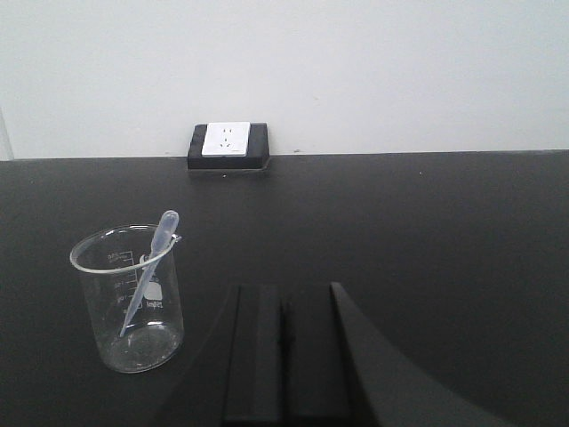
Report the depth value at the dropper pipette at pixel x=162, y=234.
About 0.317 m.
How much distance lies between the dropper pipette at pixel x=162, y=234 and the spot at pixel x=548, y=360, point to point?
About 0.301 m.
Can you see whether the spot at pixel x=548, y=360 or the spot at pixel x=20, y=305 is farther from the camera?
The farther one is the spot at pixel x=20, y=305.
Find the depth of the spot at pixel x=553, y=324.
About 0.368 m from the camera.
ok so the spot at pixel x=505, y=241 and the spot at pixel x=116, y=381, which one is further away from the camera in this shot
It's the spot at pixel x=505, y=241.
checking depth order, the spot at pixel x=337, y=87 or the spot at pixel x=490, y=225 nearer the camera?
The spot at pixel x=490, y=225.
